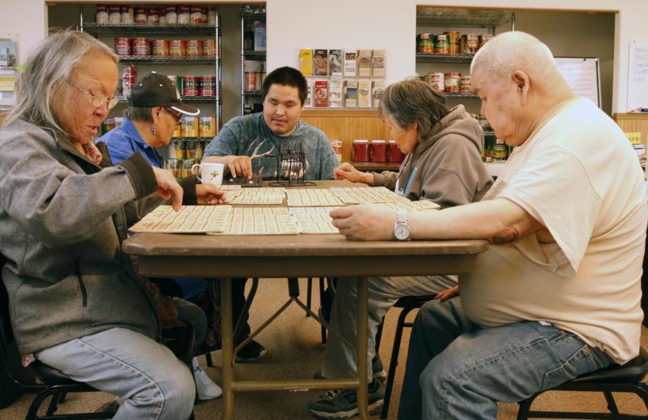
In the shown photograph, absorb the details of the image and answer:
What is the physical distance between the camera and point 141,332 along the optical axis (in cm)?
145

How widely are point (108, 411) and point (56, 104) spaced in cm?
88

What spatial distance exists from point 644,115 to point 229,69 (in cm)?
458

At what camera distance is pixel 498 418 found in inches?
88.0

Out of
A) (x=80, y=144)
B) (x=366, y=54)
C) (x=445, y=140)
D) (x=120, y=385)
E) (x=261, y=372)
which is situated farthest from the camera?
(x=366, y=54)

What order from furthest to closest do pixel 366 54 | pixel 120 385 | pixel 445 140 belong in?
pixel 366 54 → pixel 445 140 → pixel 120 385

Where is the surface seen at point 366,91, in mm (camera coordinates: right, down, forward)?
(415, -1152, 5859)

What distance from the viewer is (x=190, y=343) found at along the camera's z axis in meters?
1.70

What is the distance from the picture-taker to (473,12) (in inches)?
251

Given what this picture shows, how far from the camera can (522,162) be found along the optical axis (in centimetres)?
141

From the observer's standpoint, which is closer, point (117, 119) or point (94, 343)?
point (94, 343)

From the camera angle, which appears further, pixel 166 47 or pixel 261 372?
pixel 166 47

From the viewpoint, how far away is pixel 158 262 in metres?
1.15

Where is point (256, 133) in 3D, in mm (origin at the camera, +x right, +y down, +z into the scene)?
(-374, -426, 3330)

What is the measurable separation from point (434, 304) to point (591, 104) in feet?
2.31

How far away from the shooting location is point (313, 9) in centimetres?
574

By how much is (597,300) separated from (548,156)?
337 millimetres

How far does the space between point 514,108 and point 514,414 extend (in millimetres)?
1349

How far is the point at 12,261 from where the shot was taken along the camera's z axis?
4.48 ft

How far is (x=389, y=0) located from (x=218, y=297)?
4180 millimetres

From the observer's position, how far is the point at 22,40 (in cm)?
574

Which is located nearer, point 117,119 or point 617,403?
point 617,403

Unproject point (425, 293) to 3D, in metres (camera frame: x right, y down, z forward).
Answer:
(0.34, 0.28, 2.02)
